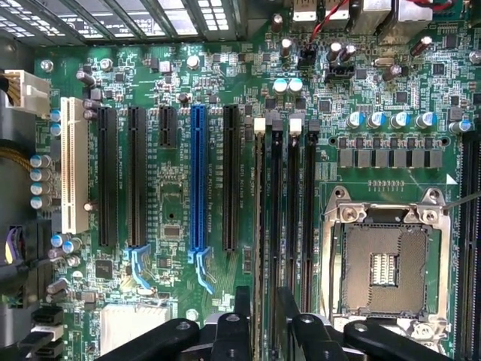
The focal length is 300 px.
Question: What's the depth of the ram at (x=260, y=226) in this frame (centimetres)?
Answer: 18.4 centimetres

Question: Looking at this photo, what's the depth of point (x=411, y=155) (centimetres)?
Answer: 17.6 centimetres

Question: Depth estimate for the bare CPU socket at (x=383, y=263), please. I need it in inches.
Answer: 7.2 inches

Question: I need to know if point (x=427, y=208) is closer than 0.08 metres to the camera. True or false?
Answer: false

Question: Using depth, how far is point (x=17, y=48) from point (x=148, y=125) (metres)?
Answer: 0.101 metres

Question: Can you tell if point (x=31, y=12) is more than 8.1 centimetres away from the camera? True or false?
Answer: true

